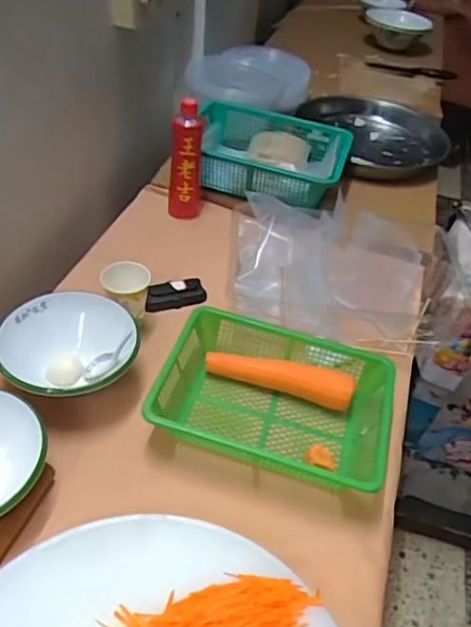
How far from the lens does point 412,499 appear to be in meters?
1.338

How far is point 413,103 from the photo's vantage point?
5.340ft

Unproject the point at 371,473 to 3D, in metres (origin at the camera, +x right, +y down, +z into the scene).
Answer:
(0.162, 0.191, 0.674)

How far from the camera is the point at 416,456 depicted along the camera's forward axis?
1252 mm

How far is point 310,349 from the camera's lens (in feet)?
2.719

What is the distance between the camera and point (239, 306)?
0.871 m

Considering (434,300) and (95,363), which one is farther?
(434,300)

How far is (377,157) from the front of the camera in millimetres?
1384

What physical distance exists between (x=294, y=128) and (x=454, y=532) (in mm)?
1027

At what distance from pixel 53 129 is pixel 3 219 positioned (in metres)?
0.189

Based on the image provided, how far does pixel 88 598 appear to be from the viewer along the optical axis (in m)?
0.545

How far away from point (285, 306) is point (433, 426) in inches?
20.49

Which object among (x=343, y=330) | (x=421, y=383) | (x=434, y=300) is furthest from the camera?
(x=421, y=383)

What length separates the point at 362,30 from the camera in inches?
79.88

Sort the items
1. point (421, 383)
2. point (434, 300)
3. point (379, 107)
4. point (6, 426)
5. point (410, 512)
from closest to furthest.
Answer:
point (6, 426), point (434, 300), point (421, 383), point (410, 512), point (379, 107)

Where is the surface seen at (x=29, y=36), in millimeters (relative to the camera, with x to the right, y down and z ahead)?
(-327, -439, 907)

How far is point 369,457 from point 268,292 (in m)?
0.272

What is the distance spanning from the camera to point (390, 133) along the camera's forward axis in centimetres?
150.8

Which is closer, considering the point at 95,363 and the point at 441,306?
the point at 95,363

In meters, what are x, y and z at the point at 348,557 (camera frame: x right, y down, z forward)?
(0.134, 0.290, 0.671)

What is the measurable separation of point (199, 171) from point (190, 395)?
1.617 feet

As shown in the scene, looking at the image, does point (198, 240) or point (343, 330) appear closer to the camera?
point (343, 330)

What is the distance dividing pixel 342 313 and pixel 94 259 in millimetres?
548
